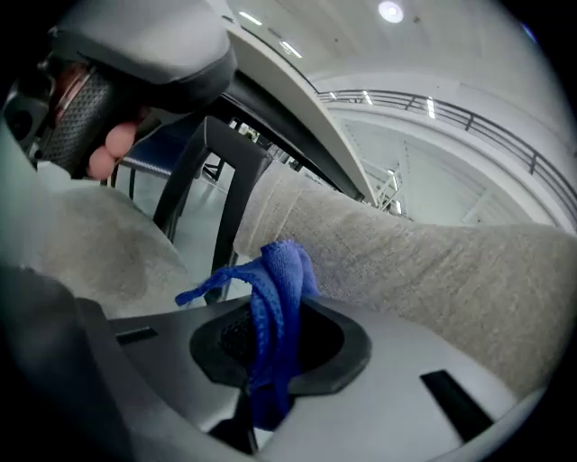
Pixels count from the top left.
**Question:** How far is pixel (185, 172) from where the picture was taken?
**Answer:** 16.5 cm.

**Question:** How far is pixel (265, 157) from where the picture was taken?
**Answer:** 13.8 cm.

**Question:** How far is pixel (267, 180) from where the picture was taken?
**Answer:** 14.2 cm.

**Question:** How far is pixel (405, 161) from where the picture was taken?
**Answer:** 250.0 cm.

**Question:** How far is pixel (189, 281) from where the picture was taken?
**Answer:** 17.0 cm.

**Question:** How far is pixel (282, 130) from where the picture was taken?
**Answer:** 25.2 cm.

